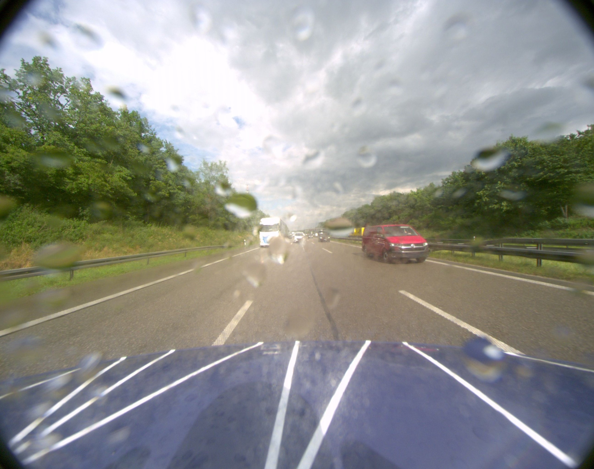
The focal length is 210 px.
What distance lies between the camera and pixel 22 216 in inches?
439

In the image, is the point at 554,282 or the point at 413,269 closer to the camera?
the point at 554,282

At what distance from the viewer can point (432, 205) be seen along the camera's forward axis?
2439 inches

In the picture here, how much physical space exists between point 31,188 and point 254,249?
16738mm

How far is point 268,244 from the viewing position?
2699cm

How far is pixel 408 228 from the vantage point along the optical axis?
65059mm

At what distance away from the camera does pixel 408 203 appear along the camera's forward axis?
72.1 metres

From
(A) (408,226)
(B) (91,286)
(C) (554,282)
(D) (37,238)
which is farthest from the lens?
(A) (408,226)

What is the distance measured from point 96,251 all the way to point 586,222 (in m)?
48.9

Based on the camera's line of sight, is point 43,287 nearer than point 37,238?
Yes

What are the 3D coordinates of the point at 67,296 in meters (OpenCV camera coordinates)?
(-7.16, 1.85, 6.47)

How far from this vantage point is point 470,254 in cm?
972

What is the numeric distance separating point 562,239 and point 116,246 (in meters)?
46.1

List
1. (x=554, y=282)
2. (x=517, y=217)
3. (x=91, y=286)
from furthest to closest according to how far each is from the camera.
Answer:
(x=517, y=217), (x=91, y=286), (x=554, y=282)

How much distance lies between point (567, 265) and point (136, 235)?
23.6 m

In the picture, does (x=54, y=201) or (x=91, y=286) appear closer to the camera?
(x=91, y=286)

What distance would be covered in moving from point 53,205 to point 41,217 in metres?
3.35

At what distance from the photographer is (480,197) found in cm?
3571

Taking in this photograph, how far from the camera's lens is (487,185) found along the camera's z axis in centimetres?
3324

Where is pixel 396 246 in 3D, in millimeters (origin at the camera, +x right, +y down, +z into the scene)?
(5001, 505, 10624)

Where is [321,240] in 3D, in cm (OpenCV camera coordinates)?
(450, 74, 4045)

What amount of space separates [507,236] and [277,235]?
35.5m

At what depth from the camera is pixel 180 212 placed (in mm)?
25189
